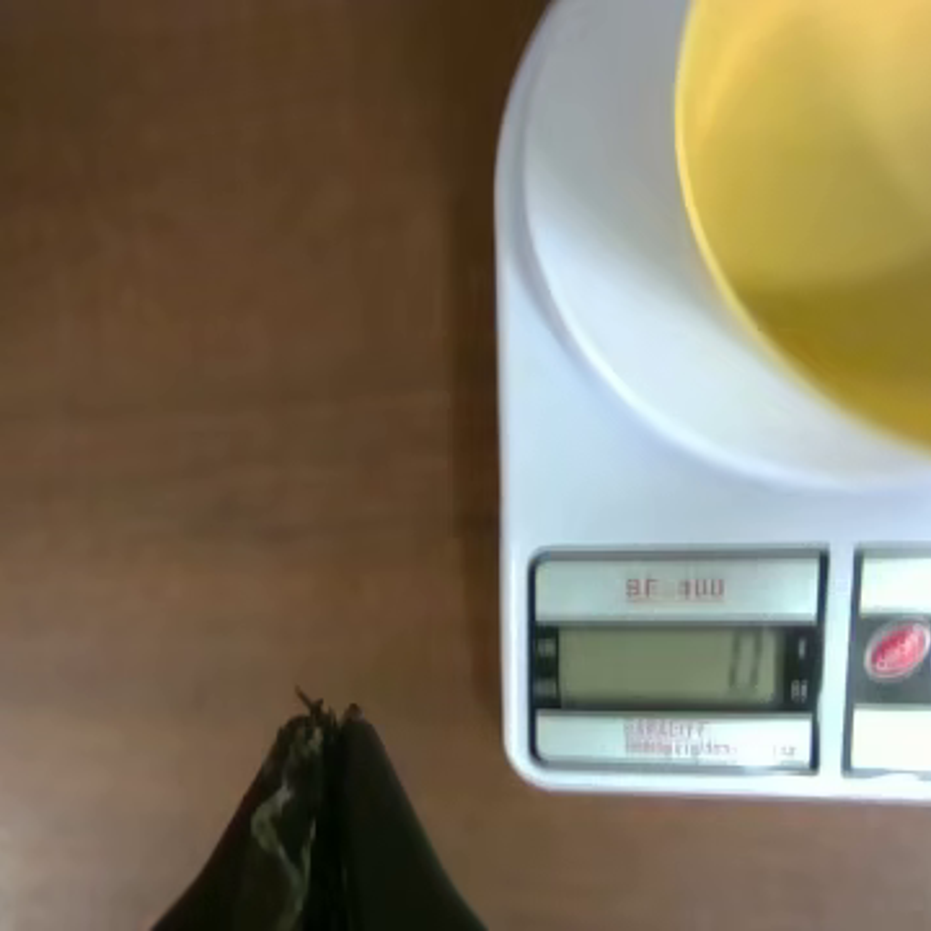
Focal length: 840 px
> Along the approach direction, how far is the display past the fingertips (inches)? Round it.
4 in
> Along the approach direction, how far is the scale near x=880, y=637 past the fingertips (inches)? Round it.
3 in
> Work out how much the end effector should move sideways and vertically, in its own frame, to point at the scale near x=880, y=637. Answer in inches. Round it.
5 in to the right / 2 in down
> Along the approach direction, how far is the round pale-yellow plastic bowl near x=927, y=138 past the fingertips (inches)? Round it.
4 in
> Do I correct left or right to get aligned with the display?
right
